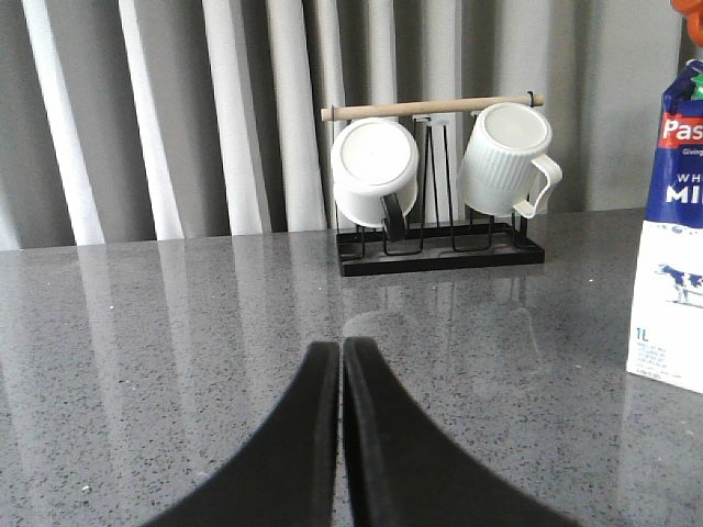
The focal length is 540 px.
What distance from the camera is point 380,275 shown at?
0.593m

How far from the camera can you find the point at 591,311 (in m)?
0.473

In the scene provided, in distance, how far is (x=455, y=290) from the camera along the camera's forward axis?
536 millimetres

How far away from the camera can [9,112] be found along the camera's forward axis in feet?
2.534

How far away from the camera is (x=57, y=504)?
28.6cm

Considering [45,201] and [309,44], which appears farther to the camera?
[45,201]

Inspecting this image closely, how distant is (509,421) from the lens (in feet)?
1.080

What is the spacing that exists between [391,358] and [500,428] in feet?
0.358

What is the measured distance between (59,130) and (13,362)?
0.415m

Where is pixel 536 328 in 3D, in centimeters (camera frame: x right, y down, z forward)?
(15.3, 7.4, 44.7)

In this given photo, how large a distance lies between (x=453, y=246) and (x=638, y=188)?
0.367 m

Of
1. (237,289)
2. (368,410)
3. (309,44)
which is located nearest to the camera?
(368,410)

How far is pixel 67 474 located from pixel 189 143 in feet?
1.787

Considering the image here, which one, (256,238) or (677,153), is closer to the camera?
(677,153)

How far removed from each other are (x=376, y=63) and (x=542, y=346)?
0.468 m

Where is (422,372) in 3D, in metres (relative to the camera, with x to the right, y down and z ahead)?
(0.051, 0.097, 0.390)

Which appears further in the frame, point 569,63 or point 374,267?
point 569,63

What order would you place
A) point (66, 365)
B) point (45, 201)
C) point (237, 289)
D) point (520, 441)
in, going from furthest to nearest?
point (45, 201) → point (237, 289) → point (66, 365) → point (520, 441)

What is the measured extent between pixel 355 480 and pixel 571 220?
75.4 cm

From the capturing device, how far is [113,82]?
76.8 centimetres

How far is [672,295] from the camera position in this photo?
0.338 meters

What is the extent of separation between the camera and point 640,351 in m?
0.363

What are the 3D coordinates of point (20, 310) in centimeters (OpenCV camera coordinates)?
(-34.0, 7.3, 55.7)
